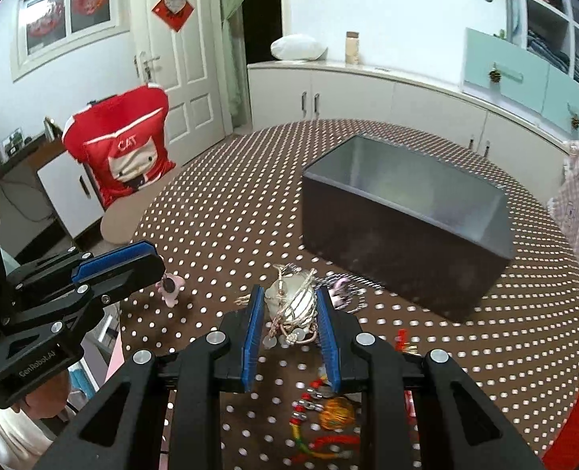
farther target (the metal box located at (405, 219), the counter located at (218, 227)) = The counter.
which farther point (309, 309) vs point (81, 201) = Point (81, 201).
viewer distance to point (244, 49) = 194.3 cm.
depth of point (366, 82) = 81.4 cm.
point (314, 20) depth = 108.9 cm.
